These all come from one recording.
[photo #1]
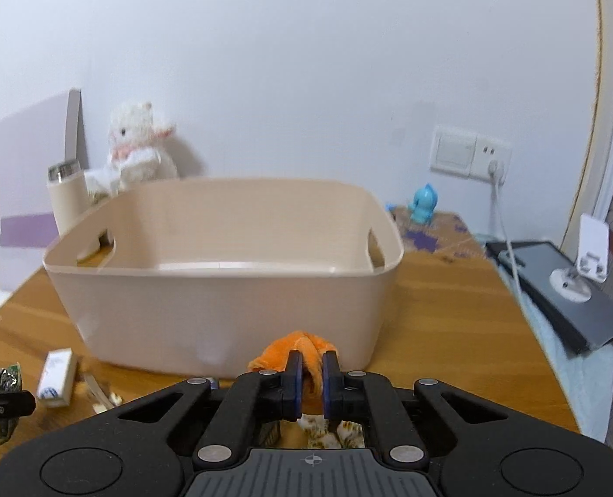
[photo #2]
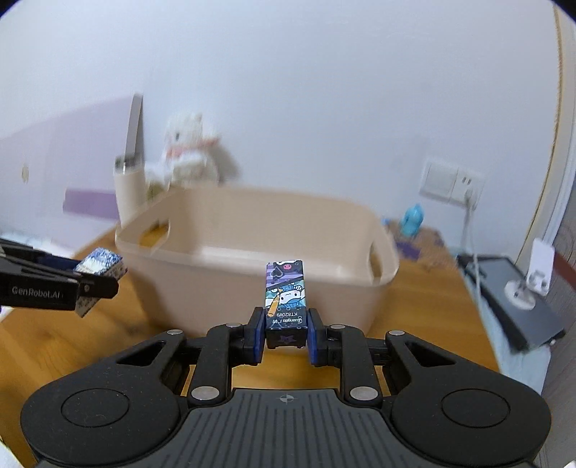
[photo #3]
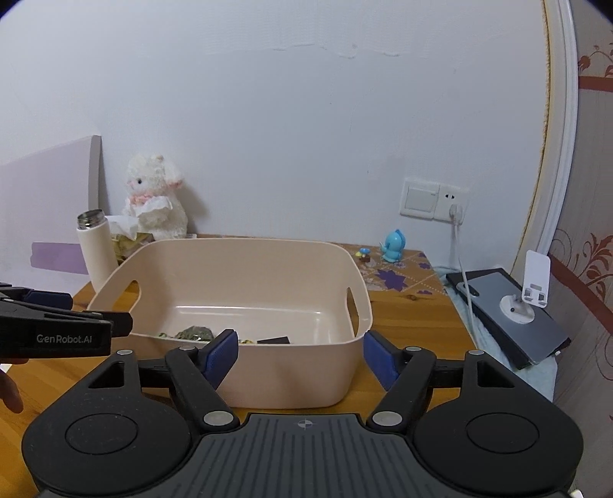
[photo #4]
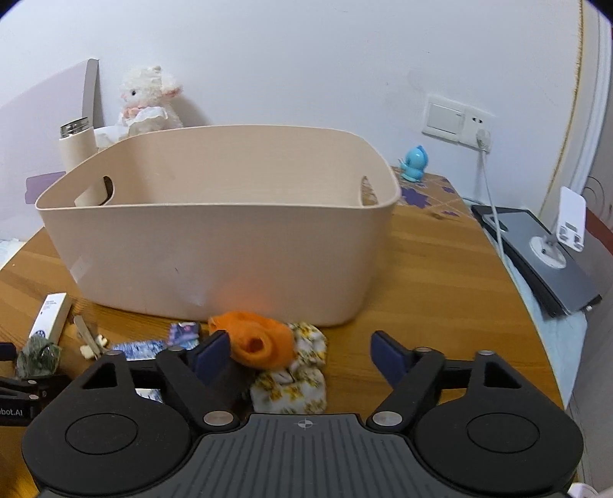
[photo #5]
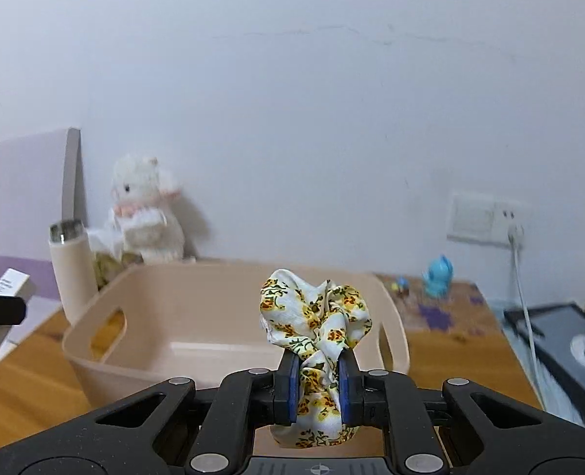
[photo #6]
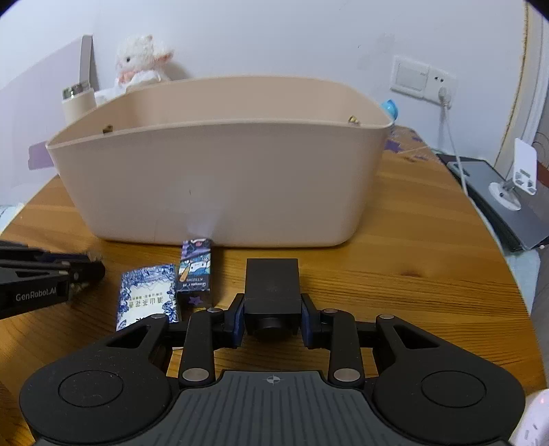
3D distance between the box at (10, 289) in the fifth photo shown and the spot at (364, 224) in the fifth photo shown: 58 centimetres
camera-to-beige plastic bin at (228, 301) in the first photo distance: 20 centimetres
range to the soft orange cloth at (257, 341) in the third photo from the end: 16 centimetres
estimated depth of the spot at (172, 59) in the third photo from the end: 45 centimetres
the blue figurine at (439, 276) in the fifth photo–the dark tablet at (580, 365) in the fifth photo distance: 30 centimetres
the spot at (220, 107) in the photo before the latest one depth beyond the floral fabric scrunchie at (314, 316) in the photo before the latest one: 50 centimetres
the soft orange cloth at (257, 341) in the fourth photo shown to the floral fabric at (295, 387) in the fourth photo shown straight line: 4 centimetres
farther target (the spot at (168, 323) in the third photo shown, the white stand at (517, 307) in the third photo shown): the white stand at (517, 307) in the third photo shown
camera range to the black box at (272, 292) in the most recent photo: 13 centimetres
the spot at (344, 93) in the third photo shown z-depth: 52 centimetres
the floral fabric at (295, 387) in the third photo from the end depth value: 17 centimetres
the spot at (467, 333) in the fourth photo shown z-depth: 23 centimetres
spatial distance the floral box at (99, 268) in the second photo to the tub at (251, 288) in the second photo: 14 centimetres
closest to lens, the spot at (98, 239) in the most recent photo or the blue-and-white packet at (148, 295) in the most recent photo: the blue-and-white packet at (148, 295) in the most recent photo
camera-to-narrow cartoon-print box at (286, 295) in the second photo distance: 14 centimetres
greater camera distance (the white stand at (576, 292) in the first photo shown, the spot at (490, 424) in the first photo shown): the white stand at (576, 292) in the first photo shown
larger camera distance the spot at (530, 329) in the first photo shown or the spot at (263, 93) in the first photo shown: the spot at (263, 93) in the first photo shown
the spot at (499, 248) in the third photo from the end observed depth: 42 centimetres
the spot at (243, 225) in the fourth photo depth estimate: 15 centimetres
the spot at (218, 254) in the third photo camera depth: 40 centimetres
